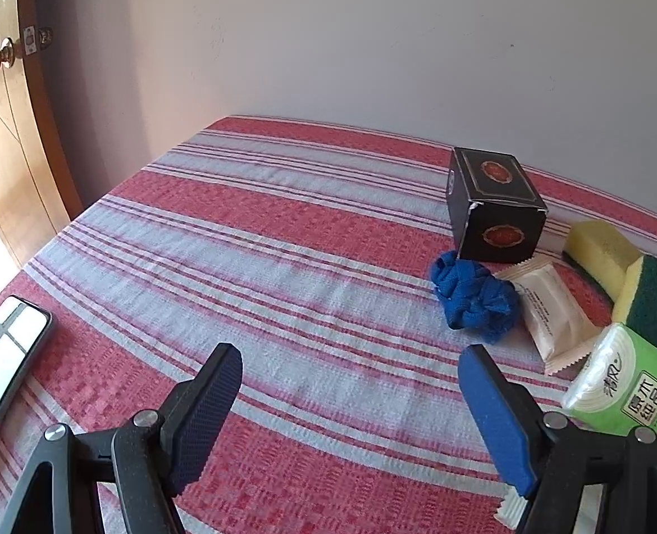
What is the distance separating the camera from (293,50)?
0.371m

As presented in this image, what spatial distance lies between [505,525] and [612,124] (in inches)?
16.52

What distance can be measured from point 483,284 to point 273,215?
0.532ft

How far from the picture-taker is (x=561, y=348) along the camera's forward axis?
0.493 feet

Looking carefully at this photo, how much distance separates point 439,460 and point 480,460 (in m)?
0.019

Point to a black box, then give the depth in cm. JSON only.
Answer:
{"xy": [496, 212], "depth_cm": 19.2}

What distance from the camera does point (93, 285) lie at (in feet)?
0.668

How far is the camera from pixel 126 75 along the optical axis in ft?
1.532

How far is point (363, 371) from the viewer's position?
162mm

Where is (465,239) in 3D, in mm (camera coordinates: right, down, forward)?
(87, -17, 208)

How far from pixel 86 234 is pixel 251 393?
0.217 metres

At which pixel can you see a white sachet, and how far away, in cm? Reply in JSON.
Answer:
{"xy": [550, 312], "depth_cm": 16.0}

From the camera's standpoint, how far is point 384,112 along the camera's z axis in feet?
1.275

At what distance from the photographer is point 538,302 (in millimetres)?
166

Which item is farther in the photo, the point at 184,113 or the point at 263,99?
the point at 184,113

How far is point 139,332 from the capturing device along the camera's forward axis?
177 mm

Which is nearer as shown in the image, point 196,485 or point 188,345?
point 196,485

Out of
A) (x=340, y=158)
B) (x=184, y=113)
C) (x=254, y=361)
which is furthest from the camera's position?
(x=184, y=113)

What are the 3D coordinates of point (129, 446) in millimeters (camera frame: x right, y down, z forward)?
(-45, 40, 61)
